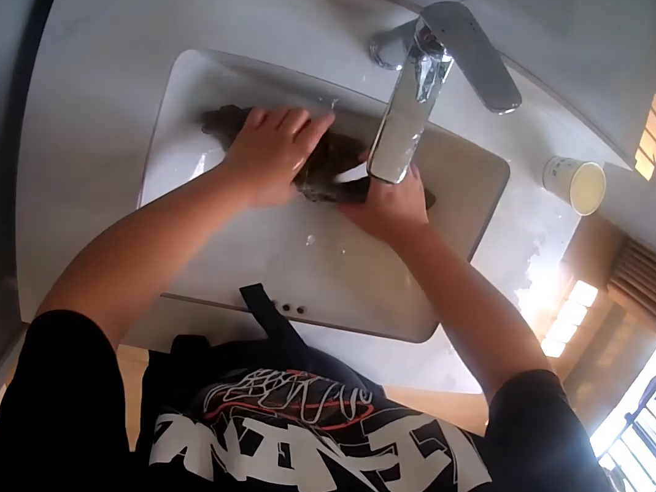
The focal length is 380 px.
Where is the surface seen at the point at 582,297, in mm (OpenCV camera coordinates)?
(1350, 221, 1668)

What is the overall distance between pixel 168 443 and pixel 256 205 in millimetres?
283

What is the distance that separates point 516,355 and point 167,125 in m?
0.456

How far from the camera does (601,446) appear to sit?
1590mm

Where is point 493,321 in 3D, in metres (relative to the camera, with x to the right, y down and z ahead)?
(0.175, 0.076, 0.367)

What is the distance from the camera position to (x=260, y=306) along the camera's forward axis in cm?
45.8

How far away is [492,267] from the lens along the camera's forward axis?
522 millimetres

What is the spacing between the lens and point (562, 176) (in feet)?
1.366

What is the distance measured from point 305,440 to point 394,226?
0.948 feet

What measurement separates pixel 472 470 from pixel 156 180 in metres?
0.439

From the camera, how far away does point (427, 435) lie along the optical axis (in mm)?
249

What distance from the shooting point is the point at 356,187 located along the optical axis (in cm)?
45.0

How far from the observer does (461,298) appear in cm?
39.0

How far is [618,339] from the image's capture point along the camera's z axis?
5.862 feet

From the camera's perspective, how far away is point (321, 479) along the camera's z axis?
7.59 inches

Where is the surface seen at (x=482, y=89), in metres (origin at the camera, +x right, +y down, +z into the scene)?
(0.107, -0.115, 0.236)

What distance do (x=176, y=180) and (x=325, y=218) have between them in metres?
0.238
